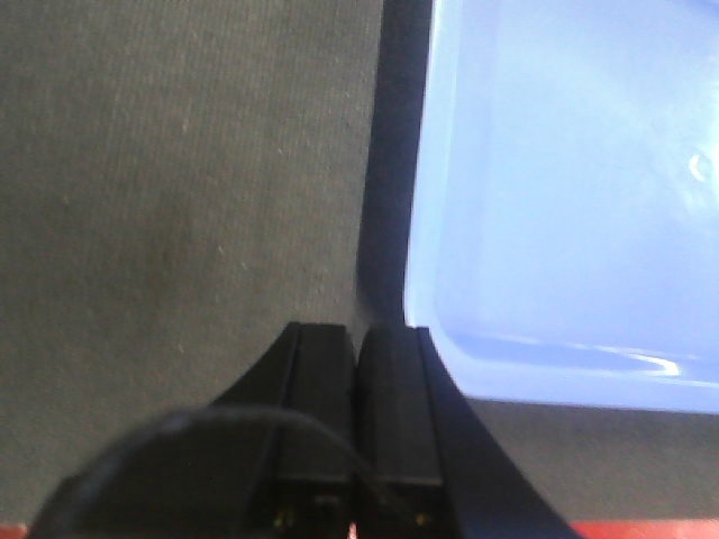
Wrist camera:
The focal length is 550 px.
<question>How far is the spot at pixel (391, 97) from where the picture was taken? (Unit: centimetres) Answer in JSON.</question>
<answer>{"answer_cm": 27.0}</answer>
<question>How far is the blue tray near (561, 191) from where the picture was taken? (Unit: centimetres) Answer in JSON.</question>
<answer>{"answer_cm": 28.4}</answer>
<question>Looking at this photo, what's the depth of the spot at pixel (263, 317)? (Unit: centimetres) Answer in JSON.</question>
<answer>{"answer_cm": 23.7}</answer>
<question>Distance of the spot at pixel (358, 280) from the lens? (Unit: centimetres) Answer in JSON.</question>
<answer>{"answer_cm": 25.2}</answer>
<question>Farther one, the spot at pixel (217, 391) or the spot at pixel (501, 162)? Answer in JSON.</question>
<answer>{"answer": "spot at pixel (501, 162)"}</answer>
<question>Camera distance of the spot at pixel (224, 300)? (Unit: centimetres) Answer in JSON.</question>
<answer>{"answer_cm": 23.1}</answer>
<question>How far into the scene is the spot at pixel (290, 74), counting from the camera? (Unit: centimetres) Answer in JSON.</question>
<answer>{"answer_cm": 24.5}</answer>
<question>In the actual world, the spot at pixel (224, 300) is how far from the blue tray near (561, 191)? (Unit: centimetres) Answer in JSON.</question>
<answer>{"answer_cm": 17.6}</answer>
